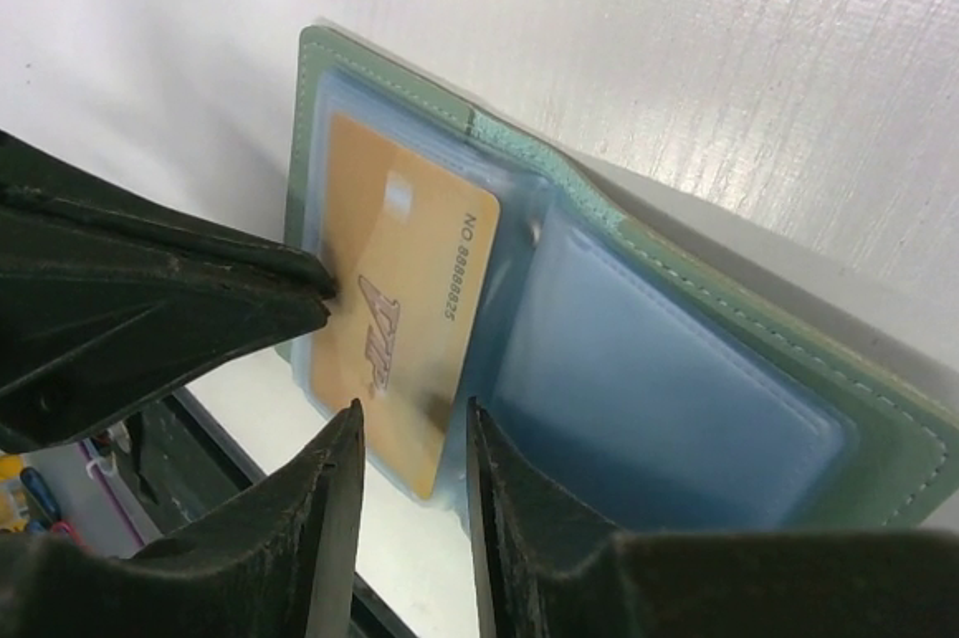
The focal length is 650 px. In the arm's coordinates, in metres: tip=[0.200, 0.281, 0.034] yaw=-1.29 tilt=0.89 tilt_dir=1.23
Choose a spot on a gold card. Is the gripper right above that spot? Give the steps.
Gold card: at (409, 230)
Where the gripper would land: (437, 412)
Offset right in the picture: about -0.008 m
Offset up in the picture: about 0.042 m
Picture right, in the arm's axes = (cos(yaw), sin(yaw)) = (cos(-1.29), sin(-1.29)) = (0.277, -0.961)
Picture up, in the arm's axes = (-sin(yaw), cos(yaw)) = (0.961, 0.277)
Move = offset right * picture right + offset up * picture up = -0.008 * (0.277, -0.961) + 0.042 * (0.961, 0.277) = (0.038, 0.019) m
New position = tip + move = (0.200, 0.281) + (0.038, 0.019) = (0.238, 0.300) m
Length of the move = sqrt(0.038^2 + 0.019^2) = 0.042 m
Lined up (within 0.02 m)? 0.042 >= 0.02, so no
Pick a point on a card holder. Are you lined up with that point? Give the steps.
Card holder: at (695, 409)
Where the gripper would land: (437, 412)
Offset right in the picture: about 0.060 m
Offset up in the picture: about 0.024 m
Picture right, in the arm's axes = (cos(yaw), sin(yaw)) = (cos(-1.29), sin(-1.29)) = (0.277, -0.961)
Picture up, in the arm's axes = (-sin(yaw), cos(yaw)) = (0.961, 0.277)
Move = offset right * picture right + offset up * picture up = 0.060 * (0.277, -0.961) + 0.024 * (0.961, 0.277) = (0.040, -0.051) m
New position = tip + move = (0.200, 0.281) + (0.040, -0.051) = (0.240, 0.230) m
Length of the move = sqrt(0.040^2 + (-0.051)^2) = 0.065 m
Lined up (within 0.02 m)? 0.065 >= 0.02, so no
